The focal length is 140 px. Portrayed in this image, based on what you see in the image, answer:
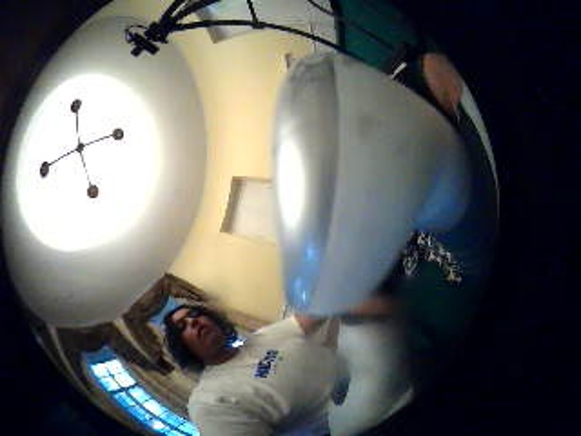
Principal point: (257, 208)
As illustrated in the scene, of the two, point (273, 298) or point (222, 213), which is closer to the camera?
point (273, 298)

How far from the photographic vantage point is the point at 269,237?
131.70 inches

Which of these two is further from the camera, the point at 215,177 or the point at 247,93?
the point at 215,177

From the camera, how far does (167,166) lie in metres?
2.803

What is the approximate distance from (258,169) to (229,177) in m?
0.869

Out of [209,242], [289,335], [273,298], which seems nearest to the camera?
[289,335]

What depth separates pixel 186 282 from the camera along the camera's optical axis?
2.642 m

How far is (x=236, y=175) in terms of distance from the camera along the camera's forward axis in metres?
3.751

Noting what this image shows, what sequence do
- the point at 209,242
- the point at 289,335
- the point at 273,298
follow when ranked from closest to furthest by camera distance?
1. the point at 289,335
2. the point at 273,298
3. the point at 209,242

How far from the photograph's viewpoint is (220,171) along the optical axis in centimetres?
387.1

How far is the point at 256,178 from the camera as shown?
3652 millimetres

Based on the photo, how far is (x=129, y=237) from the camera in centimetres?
211.1

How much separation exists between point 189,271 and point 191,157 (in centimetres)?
290.9

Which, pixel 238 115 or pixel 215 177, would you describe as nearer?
pixel 238 115

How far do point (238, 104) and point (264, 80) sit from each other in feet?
2.604

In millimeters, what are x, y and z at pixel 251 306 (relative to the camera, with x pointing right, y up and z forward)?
(-119, -1893, 2376)

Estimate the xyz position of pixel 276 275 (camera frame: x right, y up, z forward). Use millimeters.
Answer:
(395, -1370, 2708)

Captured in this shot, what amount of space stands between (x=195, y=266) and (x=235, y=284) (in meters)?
1.115

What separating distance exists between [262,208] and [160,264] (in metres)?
2.962

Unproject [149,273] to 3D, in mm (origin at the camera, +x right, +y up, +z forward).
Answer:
(-2478, -1493, 2528)

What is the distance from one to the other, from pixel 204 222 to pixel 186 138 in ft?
7.475

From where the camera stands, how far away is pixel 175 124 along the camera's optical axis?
265.7cm

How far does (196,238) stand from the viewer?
353.8 centimetres
